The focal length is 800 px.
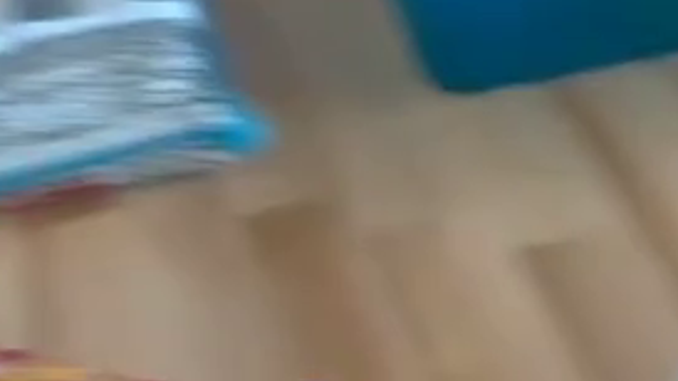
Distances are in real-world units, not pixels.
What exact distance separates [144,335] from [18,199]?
77 mm

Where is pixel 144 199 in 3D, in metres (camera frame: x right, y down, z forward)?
(-0.078, 0.003, 0.313)

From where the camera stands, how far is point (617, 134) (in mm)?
332

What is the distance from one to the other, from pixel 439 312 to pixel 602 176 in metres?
0.085

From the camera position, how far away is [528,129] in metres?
0.333

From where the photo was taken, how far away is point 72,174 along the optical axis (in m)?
0.297

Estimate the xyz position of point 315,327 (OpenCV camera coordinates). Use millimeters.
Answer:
(-9, 49, 284)

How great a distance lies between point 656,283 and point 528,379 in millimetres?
60

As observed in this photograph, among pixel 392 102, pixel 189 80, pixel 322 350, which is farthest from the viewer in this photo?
pixel 392 102

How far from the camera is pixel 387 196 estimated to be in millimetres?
315

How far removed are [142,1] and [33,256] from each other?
0.113 m

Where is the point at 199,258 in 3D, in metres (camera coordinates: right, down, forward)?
(-0.053, 0.026, 0.298)

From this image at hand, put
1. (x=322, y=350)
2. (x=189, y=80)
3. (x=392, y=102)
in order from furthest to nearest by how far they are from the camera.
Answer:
(x=392, y=102) > (x=189, y=80) > (x=322, y=350)

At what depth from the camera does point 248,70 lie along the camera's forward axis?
351 mm

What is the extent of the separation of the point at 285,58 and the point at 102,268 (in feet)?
0.404

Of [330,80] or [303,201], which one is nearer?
[303,201]

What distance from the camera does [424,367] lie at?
10.86 inches

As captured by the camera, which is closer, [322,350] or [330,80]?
[322,350]

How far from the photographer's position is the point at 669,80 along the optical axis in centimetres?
34.7

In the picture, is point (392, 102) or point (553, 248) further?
point (392, 102)

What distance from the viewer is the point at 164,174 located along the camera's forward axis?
0.314m

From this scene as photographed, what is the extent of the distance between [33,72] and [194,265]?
10.2cm

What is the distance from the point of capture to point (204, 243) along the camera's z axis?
0.991 ft
